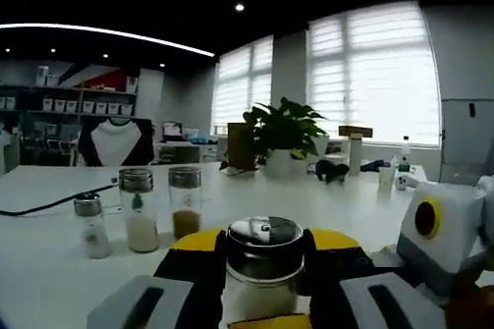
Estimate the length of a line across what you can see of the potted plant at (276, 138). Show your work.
Physical size ≈ 29.7 cm
Edge pixels: (254, 145), (317, 126)
Apparent size = sqrt((317 - 254)^2 + (145 - 126)^2) = 66 px
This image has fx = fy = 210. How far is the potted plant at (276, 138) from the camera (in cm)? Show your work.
Distance from the camera = focal length * physical size / apparent size = 210 * 29.7 / 66 = 94.5 cm
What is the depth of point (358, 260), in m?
0.07
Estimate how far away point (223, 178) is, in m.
0.84
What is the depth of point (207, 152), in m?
2.95
